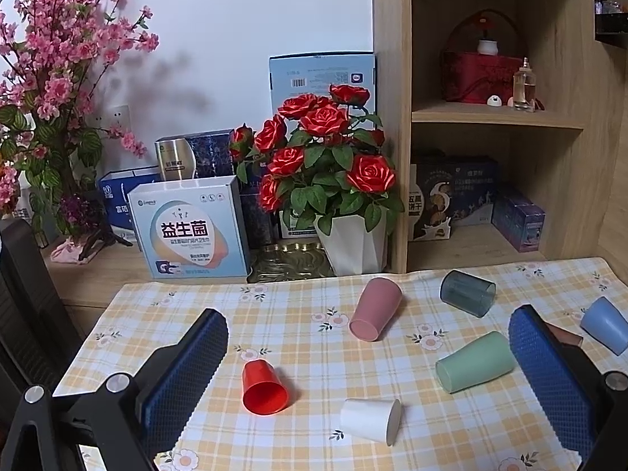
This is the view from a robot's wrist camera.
Q: How far does the white cup at pixel <369, 419> lie from the point of view of this shot? Reply in plain English.
A: It's about 37.1 cm away.
Q: Quick check: the pink cup at pixel <379, 302> wider than 10 cm?
A: No.
Q: Straight-line distance, the blue-white box at pixel <115, 187> to the green cup at pixel <486, 358>? Reply in plain English.
A: I'd say 106.6 cm.
Q: What's the range from the camera to the boxed product at pixel <190, 230>? Reply in plain English.
A: Approximately 74.1 cm.
Q: Which would the camera see as farther away: the pink cup at pixel <379, 302> or the green cup at pixel <486, 358>? Reply in plain English.
A: The pink cup is more distant.
Q: Could you work out the distance between the white cup at pixel <369, 419> and the boxed product at pixel <190, 230>? Reply in plain English.
A: Around 59.2 cm, point to point.
